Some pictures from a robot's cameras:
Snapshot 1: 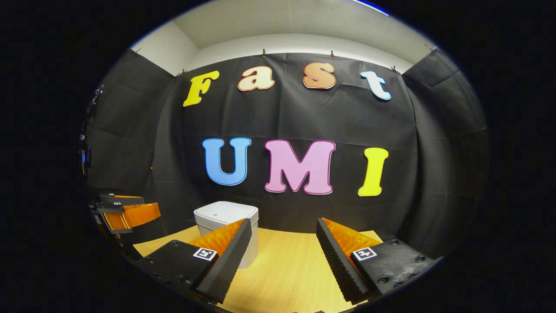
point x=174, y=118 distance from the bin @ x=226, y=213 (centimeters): 85.5
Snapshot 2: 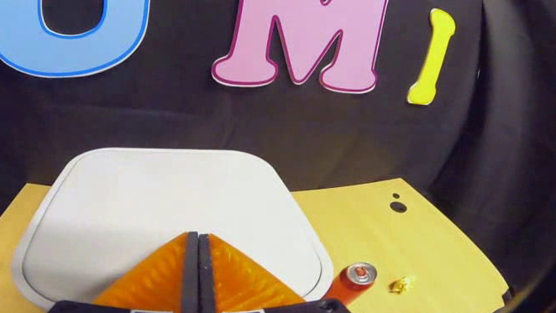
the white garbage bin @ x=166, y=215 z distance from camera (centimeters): 18.9
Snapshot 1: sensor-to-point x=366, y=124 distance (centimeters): 64.0
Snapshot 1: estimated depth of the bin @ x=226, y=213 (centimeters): 43.2
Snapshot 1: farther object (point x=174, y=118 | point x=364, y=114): point x=174, y=118
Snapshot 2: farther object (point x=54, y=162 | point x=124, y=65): point x=54, y=162
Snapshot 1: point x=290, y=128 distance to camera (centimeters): 70.3
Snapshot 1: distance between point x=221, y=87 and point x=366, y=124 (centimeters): 90.6
